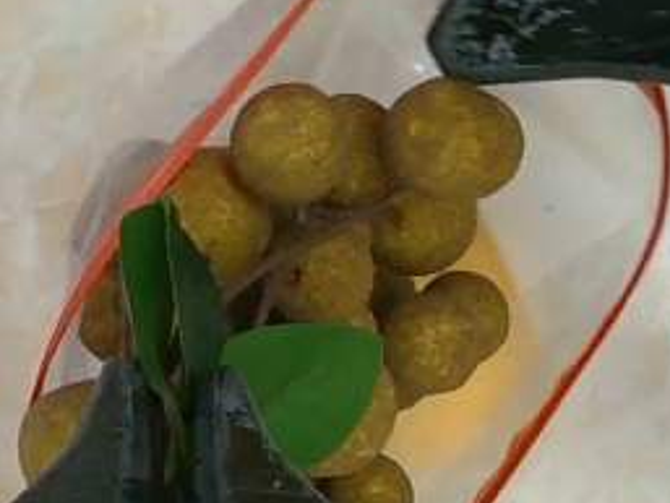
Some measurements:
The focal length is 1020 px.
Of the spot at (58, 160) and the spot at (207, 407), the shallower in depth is the spot at (207, 407).
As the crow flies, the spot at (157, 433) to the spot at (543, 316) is thirty-two centimetres.
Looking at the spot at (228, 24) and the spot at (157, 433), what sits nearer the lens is the spot at (157, 433).
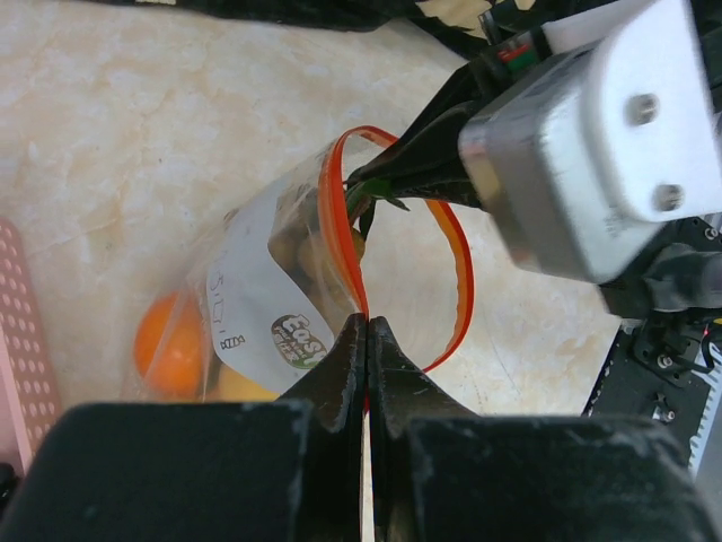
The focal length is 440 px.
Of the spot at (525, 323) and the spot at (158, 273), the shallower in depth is the spot at (158, 273).
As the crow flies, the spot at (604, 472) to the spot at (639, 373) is fifty centimetres.
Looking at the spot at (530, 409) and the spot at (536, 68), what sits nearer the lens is the spot at (536, 68).
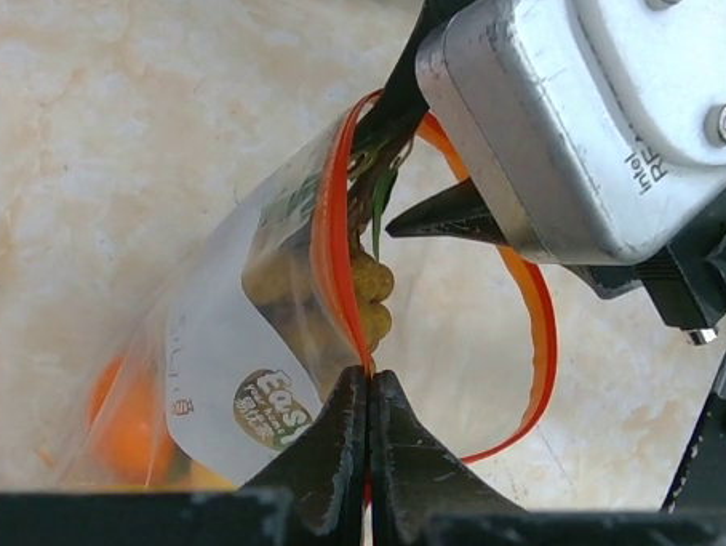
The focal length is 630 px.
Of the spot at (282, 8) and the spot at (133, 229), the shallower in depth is the spot at (133, 229).
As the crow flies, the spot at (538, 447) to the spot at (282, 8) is thirty-six centimetres.
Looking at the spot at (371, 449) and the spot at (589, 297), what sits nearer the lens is the spot at (371, 449).
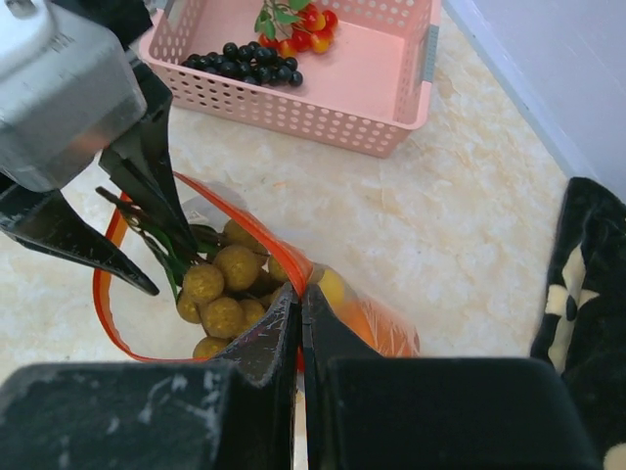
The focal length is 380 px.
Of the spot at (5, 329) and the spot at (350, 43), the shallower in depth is the spot at (5, 329).
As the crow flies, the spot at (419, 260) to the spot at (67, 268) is thirty-seven centimetres.
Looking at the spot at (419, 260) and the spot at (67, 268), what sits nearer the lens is the spot at (67, 268).
